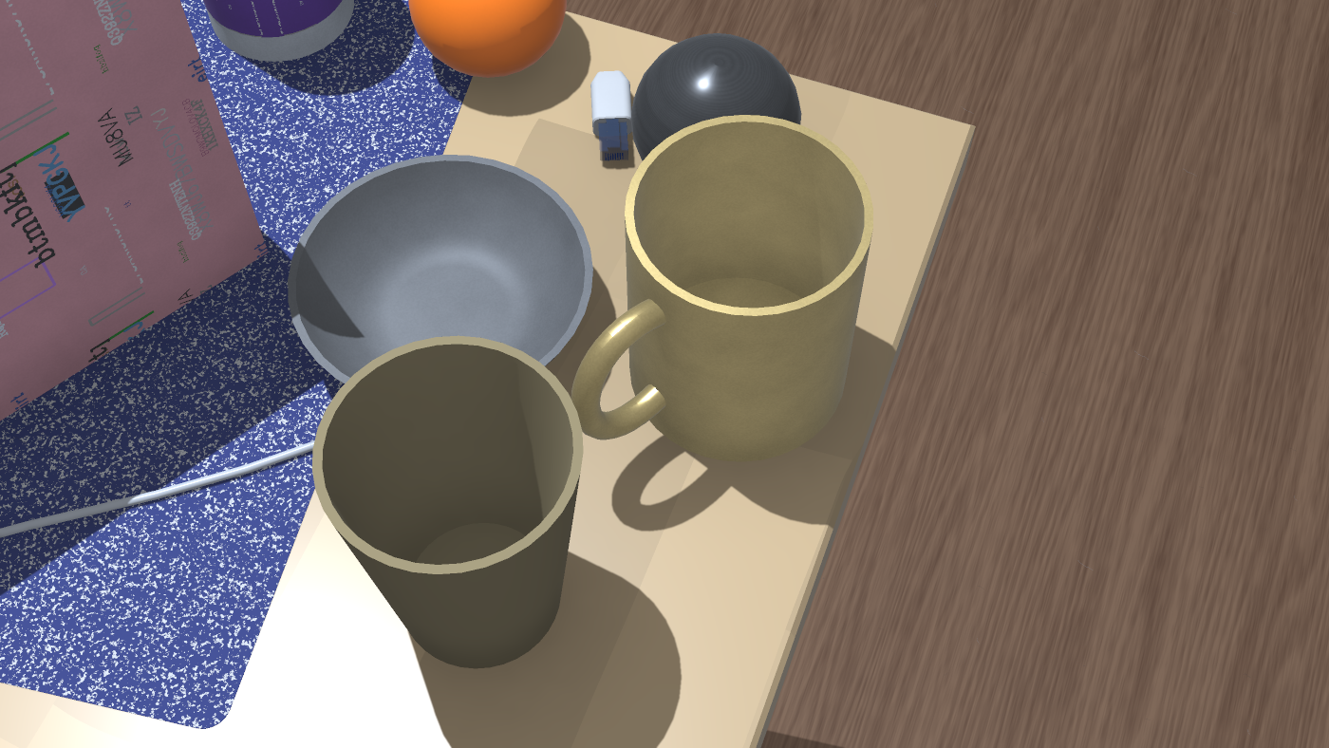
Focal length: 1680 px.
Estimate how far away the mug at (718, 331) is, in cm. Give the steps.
True span ≈ 12.5 cm
Edges: (696, 453), (757, 116)
Span in pixels = √((757 - 696)² + (453 - 116)²) = 342 px
Depth = focal length × true span / span in pixels = 1680 × 12.5 / 342 = 61.4 cm
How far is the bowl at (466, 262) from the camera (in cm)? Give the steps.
True span ≈ 11.2 cm
Edges: (289, 277), (589, 252)
Span in pixels = √((589 - 289)² + (277 - 252)²) = 301 px
Depth = focal length × true span / span in pixels = 1680 × 11.2 / 301 = 62.5 cm
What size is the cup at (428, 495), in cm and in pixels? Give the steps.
True span ≈ 7.8 cm
Edges: (313, 477), (573, 518)
Span in pixels = √((573 - 313)² + (518 - 477)²) = 263 px
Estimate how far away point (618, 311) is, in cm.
65.2
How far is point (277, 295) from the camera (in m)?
0.66
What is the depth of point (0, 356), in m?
0.60
